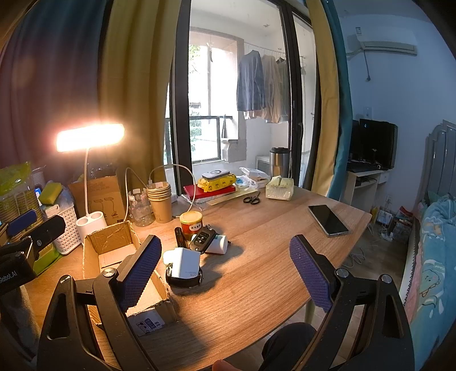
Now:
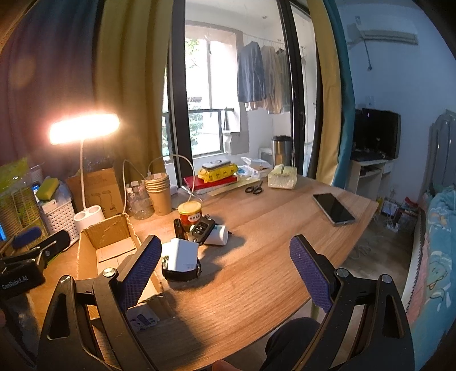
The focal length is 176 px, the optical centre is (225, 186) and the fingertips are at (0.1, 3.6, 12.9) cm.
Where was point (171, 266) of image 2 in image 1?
[175, 274]
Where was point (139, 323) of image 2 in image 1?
[146, 326]
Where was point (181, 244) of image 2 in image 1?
[184, 253]
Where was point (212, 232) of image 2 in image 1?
[213, 241]
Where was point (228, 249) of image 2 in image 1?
[228, 257]
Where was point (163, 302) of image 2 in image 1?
[169, 307]
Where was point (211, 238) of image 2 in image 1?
[212, 247]
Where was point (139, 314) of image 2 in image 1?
[147, 318]
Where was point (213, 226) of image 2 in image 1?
[213, 236]
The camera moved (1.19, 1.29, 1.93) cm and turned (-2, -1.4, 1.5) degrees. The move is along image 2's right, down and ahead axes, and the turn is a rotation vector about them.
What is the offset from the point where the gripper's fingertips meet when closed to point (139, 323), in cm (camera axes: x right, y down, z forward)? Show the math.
Same point in image 1: (146, 326)
Lens distortion: too large to triangulate
Estimated depth ~ 16.4 cm
Right of the camera ~ -11.6 cm
Down from the camera ~ 18.6 cm
From the fingertips = (right, down, depth) - fingertips = (-11.6, 18.6, 16.4) - (0.1, 3.6, 12.9) = (-11.7, 15.0, 3.5) cm
Would closing now pinch that exact spot? no
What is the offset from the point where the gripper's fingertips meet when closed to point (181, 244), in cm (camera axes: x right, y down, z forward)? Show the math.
Same point in image 1: (184, 253)
Lens distortion: small
Corrected for the turn = (184, 253) rotated by (2, 1.4, -1.5) degrees = (191, 247)
Shift in x = 191 - 181 = 10 px
Pixels from centre = 191 - 225 = -34 px
Depth = (focal length * move right - pixels from centre * move ahead) / shift = (176 * 1.19 - (-34) * 1.93) / 10 = (209.44 - (-65.62)) / 10 = 275.06 / 10 = 27.5 cm
Right of the camera ~ -7.3 cm
Down from the camera ~ 9.6 cm
From the fingertips = (right, down, depth) - fingertips = (-7.3, 9.6, 27.5) - (0.1, 3.6, 12.9) = (-7.4, 6.0, 14.6) cm
Would closing now pinch that exact spot? no
